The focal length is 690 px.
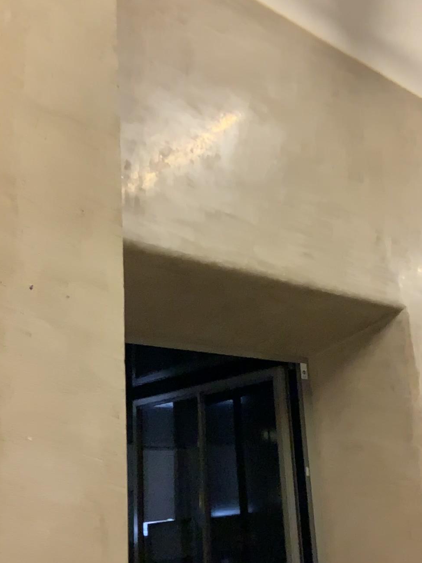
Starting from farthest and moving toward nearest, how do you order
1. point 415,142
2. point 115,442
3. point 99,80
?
point 415,142, point 99,80, point 115,442

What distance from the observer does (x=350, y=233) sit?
3.63 metres

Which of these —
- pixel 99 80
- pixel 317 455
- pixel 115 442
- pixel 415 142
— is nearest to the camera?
pixel 115 442

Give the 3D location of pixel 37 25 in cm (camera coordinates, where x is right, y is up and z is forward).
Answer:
(-59, 87, 242)

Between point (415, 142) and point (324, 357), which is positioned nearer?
point (324, 357)

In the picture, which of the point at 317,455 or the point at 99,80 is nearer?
the point at 99,80

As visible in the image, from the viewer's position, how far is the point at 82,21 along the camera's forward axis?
8.45 ft

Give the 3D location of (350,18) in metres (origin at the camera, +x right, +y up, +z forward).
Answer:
(0.84, 1.59, 4.24)

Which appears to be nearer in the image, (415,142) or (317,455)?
(317,455)

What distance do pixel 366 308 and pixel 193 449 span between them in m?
1.50

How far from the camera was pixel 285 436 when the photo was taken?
3.91 meters

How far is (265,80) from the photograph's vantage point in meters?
3.51

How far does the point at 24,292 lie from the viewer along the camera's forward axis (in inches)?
82.9

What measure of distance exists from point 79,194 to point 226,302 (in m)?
1.07

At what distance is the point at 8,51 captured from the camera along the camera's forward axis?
229cm

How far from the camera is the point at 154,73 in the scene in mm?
2975

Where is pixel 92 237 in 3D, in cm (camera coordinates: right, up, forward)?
(-39, 15, 234)

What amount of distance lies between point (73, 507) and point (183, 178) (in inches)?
57.6

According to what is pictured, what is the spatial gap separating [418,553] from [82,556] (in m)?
2.09

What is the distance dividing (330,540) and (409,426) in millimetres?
756

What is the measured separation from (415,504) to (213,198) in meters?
1.89

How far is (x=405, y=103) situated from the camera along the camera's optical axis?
441 centimetres

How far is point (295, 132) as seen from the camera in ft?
11.7
